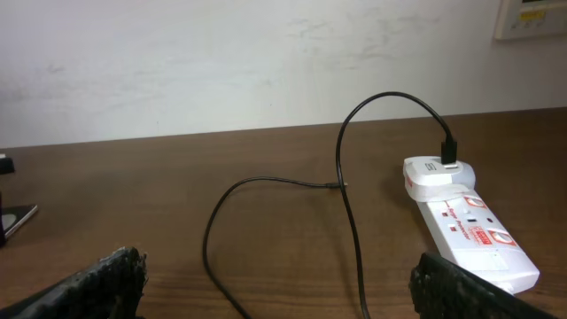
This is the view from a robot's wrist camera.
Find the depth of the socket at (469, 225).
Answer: It's roughly 29.3 centimetres from the lens.
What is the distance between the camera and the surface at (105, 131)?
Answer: The camera is 67.9 centimetres from the surface at (105, 131).
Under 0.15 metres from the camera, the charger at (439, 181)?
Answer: No.
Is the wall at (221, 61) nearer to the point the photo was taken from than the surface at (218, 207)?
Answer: No.
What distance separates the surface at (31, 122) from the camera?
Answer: 68.4 centimetres, roughly.
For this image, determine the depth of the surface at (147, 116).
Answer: Approximately 65.0 centimetres.
